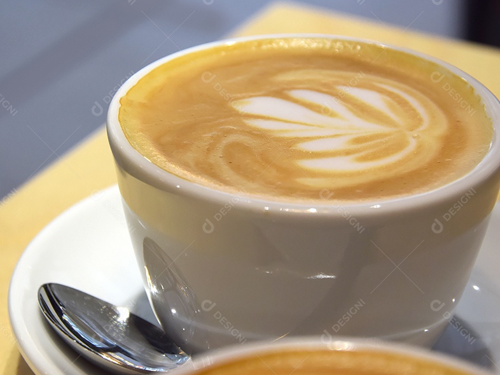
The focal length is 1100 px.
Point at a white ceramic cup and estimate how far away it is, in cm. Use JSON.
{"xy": [305, 246], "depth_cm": 26.9}
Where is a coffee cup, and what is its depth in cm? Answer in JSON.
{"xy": [305, 189], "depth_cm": 28.2}
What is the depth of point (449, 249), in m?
0.284
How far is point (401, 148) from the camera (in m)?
0.307
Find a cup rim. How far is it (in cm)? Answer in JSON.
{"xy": [315, 206], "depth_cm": 26.6}
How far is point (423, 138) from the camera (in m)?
0.313
